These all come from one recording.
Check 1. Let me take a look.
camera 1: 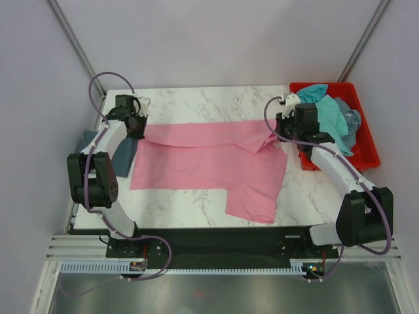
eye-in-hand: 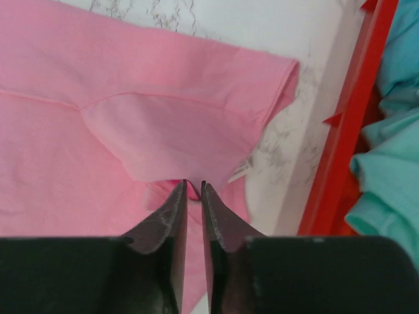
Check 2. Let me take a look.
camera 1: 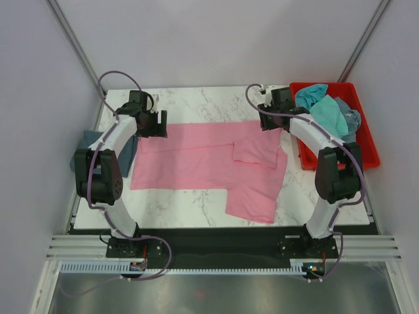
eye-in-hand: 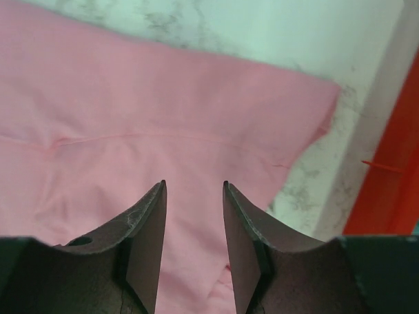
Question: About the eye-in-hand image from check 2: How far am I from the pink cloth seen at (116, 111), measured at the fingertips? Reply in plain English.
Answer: Straight-line range from the fingertips to the pink cloth seen at (116, 111): 13.5 centimetres.

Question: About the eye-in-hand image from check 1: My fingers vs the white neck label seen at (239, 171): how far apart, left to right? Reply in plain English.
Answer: Compared with the fingertips, the white neck label seen at (239, 171) sits off to the side by 5.0 centimetres to the right.

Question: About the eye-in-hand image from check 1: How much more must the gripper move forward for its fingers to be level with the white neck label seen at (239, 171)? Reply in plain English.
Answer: The remaining forward travel before the fingers are even with the white neck label seen at (239, 171) is 9.9 centimetres.

